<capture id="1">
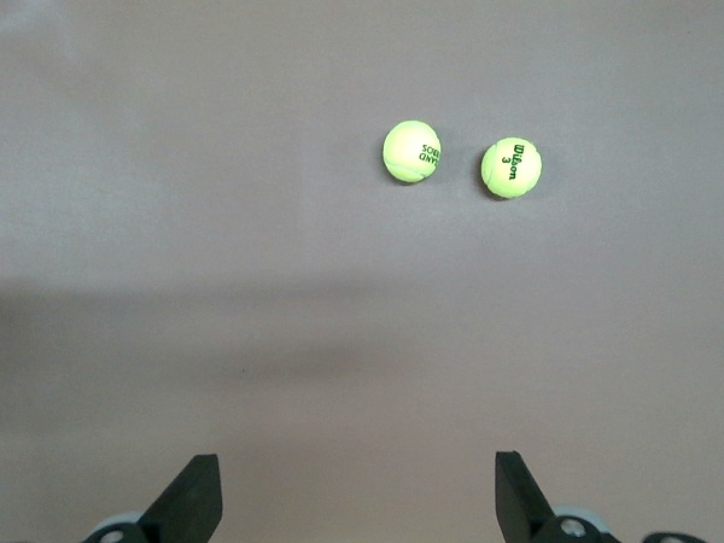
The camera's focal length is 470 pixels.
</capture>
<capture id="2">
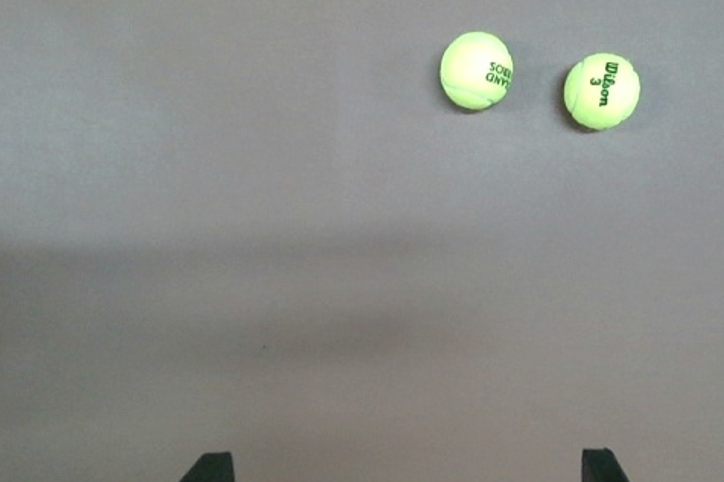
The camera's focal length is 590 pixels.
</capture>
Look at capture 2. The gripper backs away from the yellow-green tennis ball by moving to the left.
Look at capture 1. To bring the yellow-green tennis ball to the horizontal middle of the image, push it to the left.
